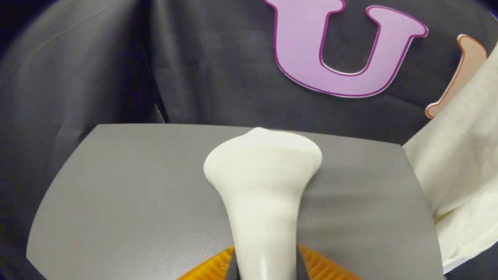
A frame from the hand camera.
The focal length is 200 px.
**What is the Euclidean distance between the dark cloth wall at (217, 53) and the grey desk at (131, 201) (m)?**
Close to 0.399 m.

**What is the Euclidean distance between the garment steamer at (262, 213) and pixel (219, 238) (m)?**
Close to 0.055 m.

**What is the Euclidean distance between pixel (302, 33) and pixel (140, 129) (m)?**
Close to 0.372 m.

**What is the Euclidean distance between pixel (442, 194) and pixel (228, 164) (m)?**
Close to 0.236 m.

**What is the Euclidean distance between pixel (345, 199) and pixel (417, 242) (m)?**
Close to 0.103 m.

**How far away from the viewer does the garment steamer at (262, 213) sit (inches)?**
Maybe 5.3 in.

